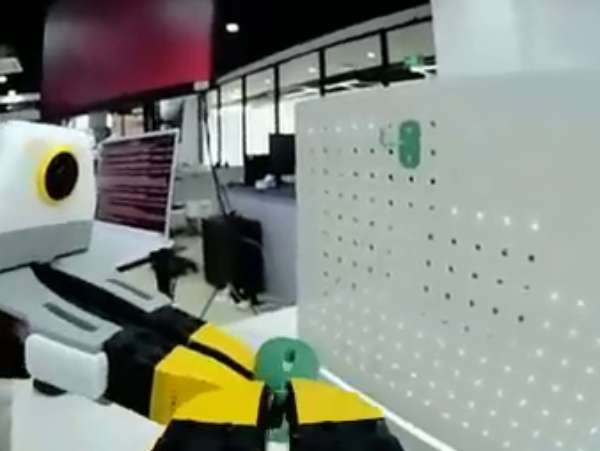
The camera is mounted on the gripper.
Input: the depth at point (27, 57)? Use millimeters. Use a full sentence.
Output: In camera coordinates, point (27, 57) has a depth of 3644 millimeters.
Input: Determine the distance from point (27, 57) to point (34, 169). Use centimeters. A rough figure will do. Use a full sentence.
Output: Between point (27, 57) and point (34, 169), the distance is 542 centimeters.
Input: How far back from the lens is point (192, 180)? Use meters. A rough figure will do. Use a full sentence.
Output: Measured from the camera, point (192, 180) is 4.75 meters away.
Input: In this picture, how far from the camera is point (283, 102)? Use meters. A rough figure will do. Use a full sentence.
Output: From the viewpoint of this photo, point (283, 102) is 5.12 meters away.
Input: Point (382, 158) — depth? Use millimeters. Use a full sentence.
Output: The distance from the camera to point (382, 158) is 375 millimeters.
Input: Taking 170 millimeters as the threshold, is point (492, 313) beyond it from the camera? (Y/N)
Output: Y.
